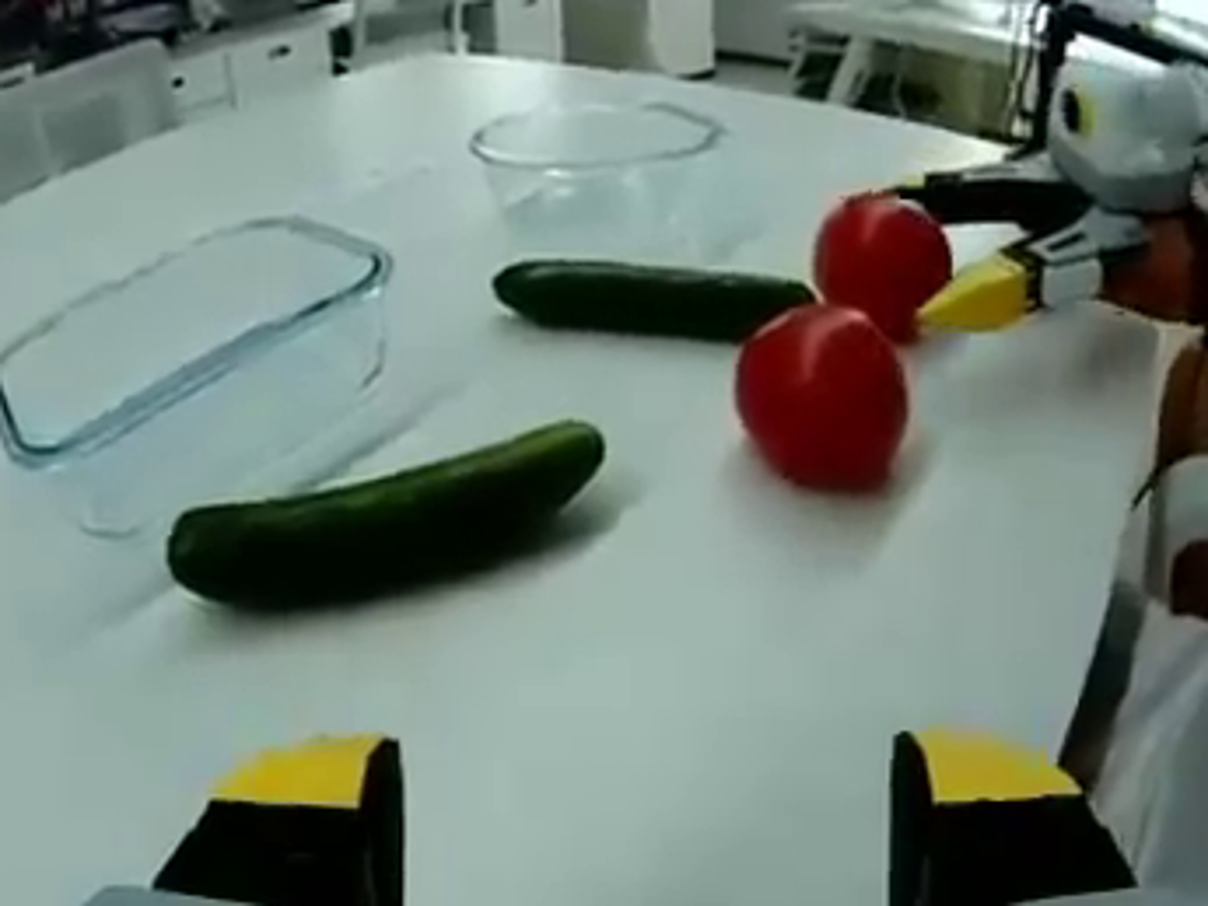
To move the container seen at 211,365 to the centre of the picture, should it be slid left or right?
right
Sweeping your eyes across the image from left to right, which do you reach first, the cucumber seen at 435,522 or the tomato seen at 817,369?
the cucumber
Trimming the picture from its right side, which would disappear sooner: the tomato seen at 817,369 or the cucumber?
the tomato
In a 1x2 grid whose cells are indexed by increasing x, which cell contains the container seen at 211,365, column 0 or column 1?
column 0
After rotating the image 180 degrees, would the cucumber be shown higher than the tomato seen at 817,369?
yes
